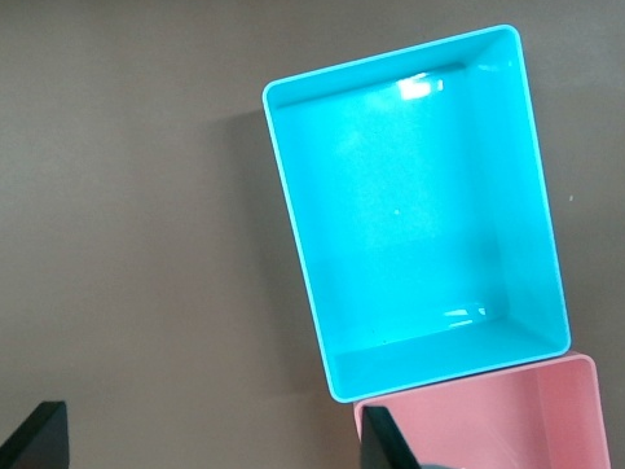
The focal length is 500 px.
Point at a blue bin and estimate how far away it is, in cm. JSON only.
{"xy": [408, 148], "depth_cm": 56.6}
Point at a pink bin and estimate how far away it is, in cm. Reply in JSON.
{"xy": [523, 429], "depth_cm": 59.2}
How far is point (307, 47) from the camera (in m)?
0.558
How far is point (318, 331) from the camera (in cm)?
49.1
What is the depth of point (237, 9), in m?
0.556
